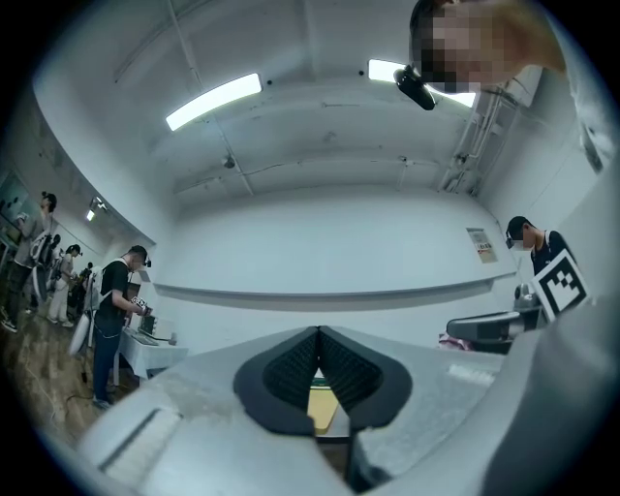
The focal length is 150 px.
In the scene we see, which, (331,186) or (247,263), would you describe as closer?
(247,263)

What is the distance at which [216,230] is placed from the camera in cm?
186.7

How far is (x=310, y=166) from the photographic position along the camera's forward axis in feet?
5.799

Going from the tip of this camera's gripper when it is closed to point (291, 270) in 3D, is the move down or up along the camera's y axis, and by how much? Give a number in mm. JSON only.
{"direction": "down", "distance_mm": 151}

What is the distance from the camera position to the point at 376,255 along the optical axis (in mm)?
1402

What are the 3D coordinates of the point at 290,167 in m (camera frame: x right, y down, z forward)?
(-0.311, -1.112, 1.781)

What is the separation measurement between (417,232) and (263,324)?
6.361ft

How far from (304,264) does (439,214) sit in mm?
1889

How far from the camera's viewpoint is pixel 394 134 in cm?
143.4

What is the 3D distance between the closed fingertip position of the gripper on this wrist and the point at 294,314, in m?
1.379

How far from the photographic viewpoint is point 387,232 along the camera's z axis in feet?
5.012

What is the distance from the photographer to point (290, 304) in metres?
1.405

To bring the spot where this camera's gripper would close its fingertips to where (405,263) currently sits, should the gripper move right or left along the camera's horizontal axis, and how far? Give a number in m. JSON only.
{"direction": "right", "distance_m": 0.909}

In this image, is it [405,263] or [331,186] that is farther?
[331,186]

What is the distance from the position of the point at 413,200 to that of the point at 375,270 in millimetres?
1270

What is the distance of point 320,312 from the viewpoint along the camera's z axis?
1.332 meters

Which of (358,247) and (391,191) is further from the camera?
(391,191)

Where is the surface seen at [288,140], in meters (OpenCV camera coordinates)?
(-0.332, -1.441, 1.644)

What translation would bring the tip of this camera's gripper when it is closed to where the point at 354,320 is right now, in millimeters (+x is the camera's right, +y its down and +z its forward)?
(369, 599, 1145)

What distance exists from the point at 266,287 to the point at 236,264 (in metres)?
0.485

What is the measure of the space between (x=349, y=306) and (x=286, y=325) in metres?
0.633

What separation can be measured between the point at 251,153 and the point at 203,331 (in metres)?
2.390

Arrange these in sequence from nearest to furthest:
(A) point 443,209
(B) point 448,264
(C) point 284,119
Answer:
(B) point 448,264 < (C) point 284,119 < (A) point 443,209

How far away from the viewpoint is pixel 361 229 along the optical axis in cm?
158.4

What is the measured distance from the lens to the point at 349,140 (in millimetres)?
1609

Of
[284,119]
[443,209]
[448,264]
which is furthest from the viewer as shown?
[443,209]

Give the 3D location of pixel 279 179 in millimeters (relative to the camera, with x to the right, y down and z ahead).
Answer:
(-488, -1015, 1947)
